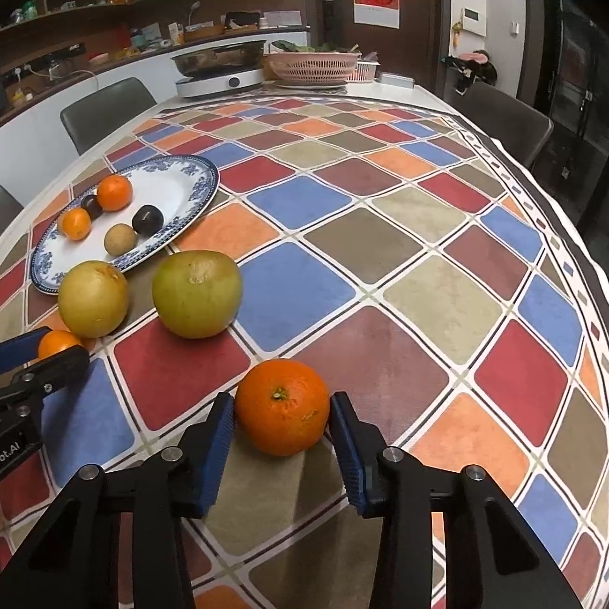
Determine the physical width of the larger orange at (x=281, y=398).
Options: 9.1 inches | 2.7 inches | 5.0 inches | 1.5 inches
1.5 inches
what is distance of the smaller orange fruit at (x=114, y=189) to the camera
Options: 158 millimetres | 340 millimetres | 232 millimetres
232 millimetres
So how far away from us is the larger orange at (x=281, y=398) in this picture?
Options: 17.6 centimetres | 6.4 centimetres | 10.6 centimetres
10.6 centimetres
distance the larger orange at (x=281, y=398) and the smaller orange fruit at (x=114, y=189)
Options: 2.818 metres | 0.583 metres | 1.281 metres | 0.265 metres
0.265 metres
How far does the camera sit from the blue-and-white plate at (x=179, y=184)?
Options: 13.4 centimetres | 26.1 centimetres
26.1 centimetres
